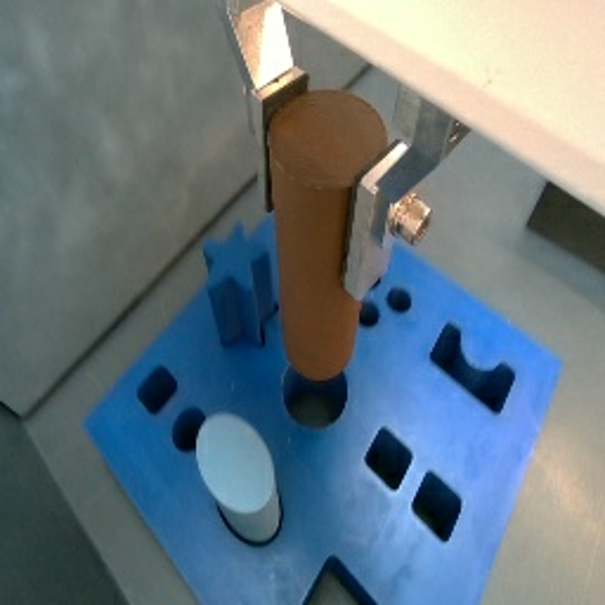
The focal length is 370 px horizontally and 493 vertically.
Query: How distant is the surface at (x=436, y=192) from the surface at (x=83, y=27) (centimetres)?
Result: I get 35.2 centimetres.
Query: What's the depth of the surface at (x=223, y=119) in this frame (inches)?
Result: About 15.1 inches from the camera.
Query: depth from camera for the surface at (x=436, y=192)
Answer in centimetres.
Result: It's about 39.8 centimetres away.
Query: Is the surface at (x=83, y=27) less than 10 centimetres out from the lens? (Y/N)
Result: N
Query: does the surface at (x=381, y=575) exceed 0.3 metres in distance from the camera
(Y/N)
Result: N
